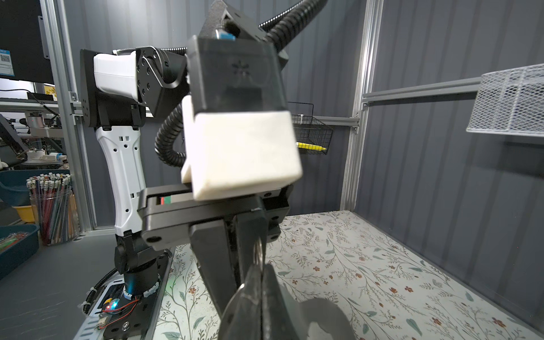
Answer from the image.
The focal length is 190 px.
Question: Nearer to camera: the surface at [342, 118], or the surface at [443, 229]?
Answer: surface at [443, 229]

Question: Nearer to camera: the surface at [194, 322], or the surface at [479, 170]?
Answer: surface at [194, 322]

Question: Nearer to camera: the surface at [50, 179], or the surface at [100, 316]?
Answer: surface at [100, 316]

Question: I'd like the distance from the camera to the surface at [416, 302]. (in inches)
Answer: 16.7

